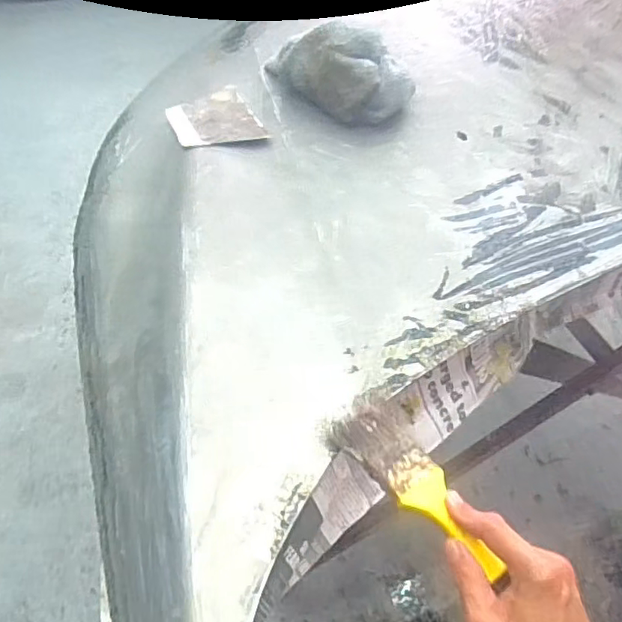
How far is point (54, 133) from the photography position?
2.026 m

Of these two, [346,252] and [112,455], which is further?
[346,252]

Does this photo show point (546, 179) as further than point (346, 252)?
Yes

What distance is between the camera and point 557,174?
66.2 centimetres

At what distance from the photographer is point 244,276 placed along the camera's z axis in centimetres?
55.7

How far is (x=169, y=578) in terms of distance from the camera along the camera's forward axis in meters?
0.399

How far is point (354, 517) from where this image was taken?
51.4 centimetres

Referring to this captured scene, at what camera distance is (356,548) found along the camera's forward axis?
1.290 meters

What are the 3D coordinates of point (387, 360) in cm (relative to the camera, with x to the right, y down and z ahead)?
(7.1, 4.6, 52.3)

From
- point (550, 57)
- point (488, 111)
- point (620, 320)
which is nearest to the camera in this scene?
point (488, 111)

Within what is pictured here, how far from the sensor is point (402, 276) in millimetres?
577

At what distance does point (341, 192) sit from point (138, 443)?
13.50 inches

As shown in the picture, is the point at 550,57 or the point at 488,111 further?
the point at 550,57

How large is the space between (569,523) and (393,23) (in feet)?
3.911

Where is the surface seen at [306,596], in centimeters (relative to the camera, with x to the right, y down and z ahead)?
(-1.1, 62.1, 123.1)

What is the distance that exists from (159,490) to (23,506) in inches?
42.16

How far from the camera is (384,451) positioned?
458mm

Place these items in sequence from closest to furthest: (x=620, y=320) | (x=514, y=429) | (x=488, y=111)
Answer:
(x=488, y=111) → (x=514, y=429) → (x=620, y=320)

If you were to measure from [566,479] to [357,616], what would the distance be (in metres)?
0.626

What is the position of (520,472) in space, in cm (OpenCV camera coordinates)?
(53.2, 41.0, 143.4)

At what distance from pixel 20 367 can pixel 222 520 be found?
1.290 metres

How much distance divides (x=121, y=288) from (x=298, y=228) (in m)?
0.196

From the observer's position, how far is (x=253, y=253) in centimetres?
57.6
